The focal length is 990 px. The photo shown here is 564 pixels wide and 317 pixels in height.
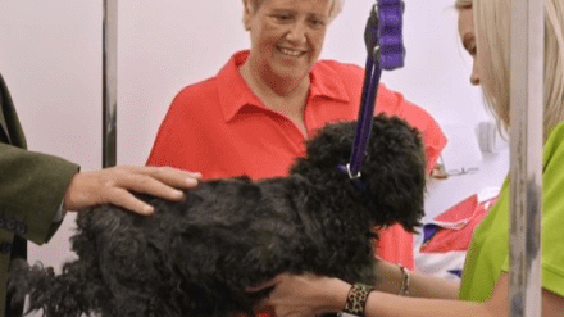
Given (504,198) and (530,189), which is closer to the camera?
(530,189)

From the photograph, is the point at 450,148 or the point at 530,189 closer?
the point at 530,189

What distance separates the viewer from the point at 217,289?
166 cm

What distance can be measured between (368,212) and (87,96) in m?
1.60

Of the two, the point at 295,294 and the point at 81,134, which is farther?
the point at 81,134

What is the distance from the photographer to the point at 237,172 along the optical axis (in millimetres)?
2511

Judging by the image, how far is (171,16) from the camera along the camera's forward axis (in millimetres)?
3241

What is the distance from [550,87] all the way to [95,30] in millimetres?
1838

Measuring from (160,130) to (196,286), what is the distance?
1.06 meters

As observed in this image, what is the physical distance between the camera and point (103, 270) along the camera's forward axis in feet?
5.43

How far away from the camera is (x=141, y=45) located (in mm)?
3197

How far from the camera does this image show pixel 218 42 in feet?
11.0

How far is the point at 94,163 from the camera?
10.2ft

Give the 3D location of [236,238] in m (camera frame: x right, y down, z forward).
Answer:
(-0.08, 0.13, 1.64)

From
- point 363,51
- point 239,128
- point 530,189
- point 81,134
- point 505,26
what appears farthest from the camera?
point 363,51

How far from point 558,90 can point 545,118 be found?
0.05 meters

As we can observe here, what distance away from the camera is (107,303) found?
1669 millimetres

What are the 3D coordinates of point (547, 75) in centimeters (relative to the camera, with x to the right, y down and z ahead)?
(40, -13, 155)

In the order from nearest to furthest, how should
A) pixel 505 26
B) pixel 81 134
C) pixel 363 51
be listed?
pixel 505 26, pixel 81 134, pixel 363 51

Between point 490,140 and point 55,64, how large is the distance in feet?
5.97

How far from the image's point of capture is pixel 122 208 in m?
1.66

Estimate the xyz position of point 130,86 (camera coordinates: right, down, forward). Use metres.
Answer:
(-0.49, -0.23, 3.19)

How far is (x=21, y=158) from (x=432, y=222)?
1847 mm
